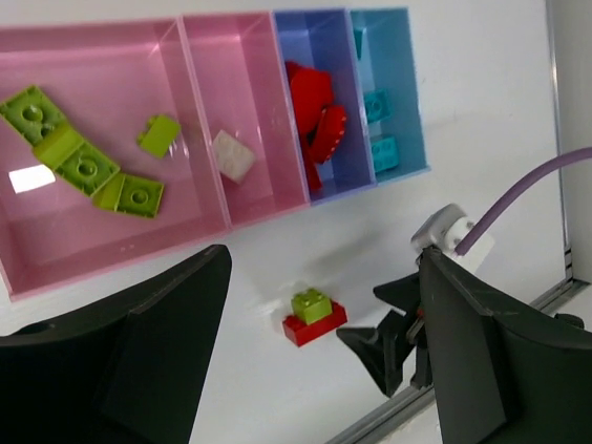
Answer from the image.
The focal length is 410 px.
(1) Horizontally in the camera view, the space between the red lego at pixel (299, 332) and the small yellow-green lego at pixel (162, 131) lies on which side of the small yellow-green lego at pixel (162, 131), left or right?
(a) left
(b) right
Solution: (b)
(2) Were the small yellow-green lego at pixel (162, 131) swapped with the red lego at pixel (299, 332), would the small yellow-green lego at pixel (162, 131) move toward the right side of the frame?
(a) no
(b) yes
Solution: (b)
